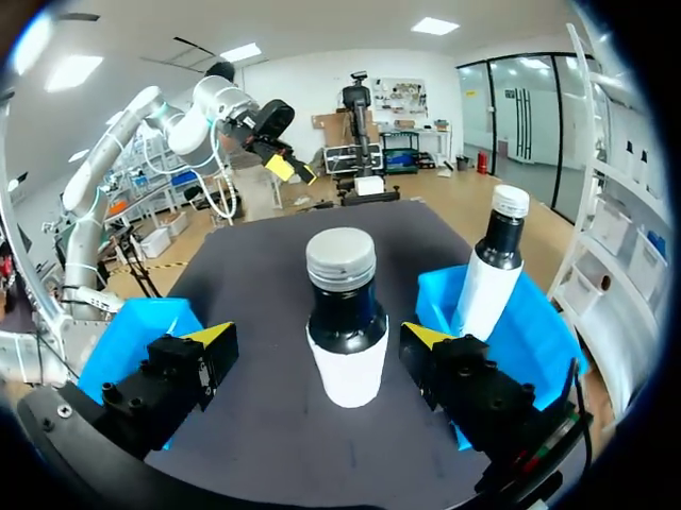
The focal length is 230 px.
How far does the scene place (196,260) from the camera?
1.713 ft

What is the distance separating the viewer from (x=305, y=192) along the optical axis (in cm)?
323.7

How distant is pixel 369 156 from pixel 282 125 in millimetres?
2174

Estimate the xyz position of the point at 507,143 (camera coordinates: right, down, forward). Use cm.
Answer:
(296.3, -173.6, 252.9)

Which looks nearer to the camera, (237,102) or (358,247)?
(358,247)

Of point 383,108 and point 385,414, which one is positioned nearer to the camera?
point 385,414

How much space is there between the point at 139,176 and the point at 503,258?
361.6 cm

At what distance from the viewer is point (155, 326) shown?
309 mm

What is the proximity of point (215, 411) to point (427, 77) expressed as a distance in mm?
4954

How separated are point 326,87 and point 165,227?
3449 mm

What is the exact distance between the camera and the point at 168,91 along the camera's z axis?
2.69 meters

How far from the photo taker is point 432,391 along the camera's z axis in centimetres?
6.7

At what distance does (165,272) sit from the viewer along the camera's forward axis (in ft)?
6.15

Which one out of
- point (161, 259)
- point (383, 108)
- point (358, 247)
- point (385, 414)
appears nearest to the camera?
point (358, 247)

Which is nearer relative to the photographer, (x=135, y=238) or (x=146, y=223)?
(x=135, y=238)

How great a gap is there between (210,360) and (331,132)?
3965mm

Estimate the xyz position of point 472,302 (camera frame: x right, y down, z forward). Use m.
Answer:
(0.163, 0.061, 0.210)

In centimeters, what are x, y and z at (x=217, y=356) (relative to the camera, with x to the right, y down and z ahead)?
(-4.5, 4.4, 7.6)

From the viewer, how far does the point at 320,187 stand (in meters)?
3.35

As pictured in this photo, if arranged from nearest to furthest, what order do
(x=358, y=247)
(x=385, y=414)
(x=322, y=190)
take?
1. (x=358, y=247)
2. (x=385, y=414)
3. (x=322, y=190)

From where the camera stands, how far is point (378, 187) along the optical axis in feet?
7.88

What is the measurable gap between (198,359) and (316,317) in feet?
0.30

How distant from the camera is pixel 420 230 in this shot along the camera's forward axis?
1.679ft
